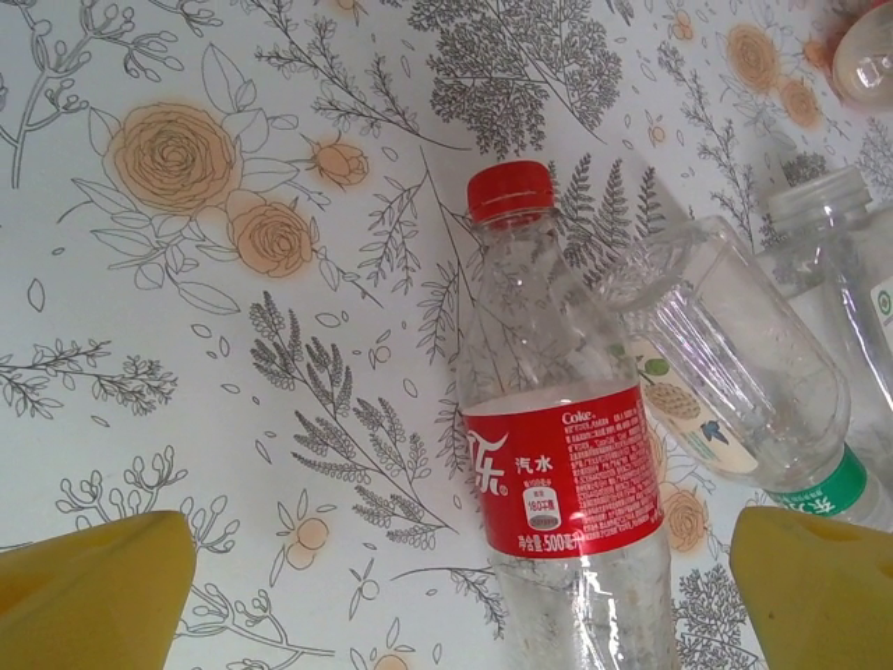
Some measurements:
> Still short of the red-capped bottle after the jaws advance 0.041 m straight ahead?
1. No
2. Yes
2
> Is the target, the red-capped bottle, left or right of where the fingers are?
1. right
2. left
1
